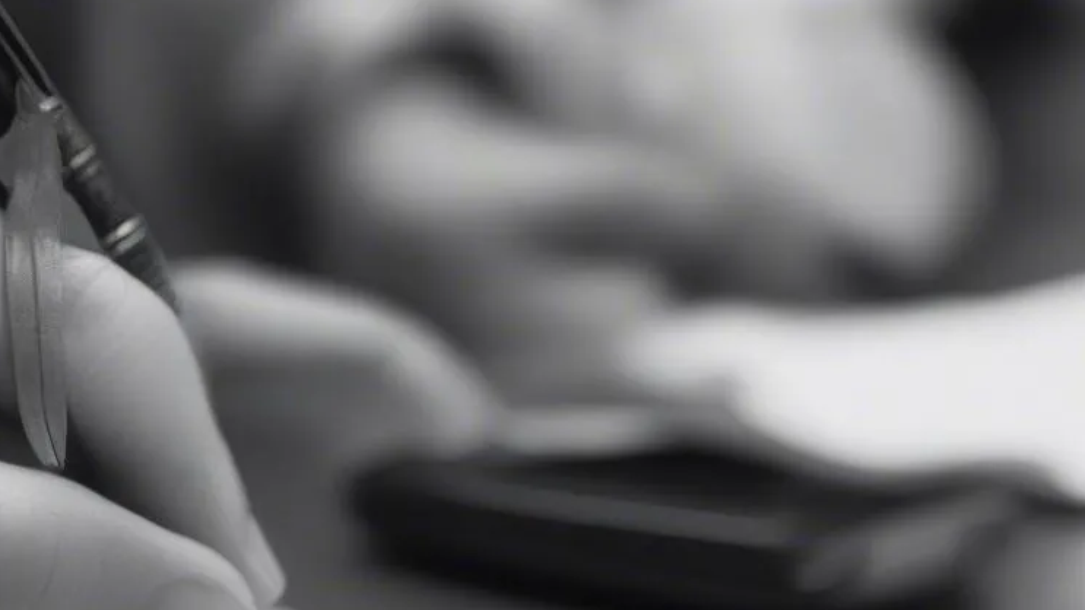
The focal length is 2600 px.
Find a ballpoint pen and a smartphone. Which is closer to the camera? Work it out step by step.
Ballpoint pen: pixel (16, 155), depth ≈ 34.9 cm
Smartphone: pixel (689, 533), depth ≈ 41.9 cm
Depths: 34.9 < 41.9
Answer: ballpoint pen
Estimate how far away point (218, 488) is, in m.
0.36
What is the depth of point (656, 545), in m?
0.42
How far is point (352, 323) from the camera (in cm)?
53.8
